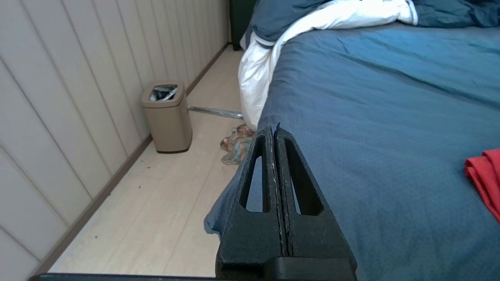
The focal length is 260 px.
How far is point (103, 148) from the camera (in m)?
0.871
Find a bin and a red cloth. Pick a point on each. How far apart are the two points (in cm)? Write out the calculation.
Bin: pixel (167, 112), depth ≈ 96.5 cm
Red cloth: pixel (481, 166), depth ≈ 32.4 cm
Offset in the image plane ≈ 62.5 cm
Depth offset = 96.5 − 32.4 = 64.1 cm
Total distance = √(offset in the image plane² + depth offset²) = √(62.5² + 64.1²) = 89.5 cm
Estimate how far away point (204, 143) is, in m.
1.105
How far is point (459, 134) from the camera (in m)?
0.410
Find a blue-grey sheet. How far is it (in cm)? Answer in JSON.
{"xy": [384, 96], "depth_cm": 49.0}
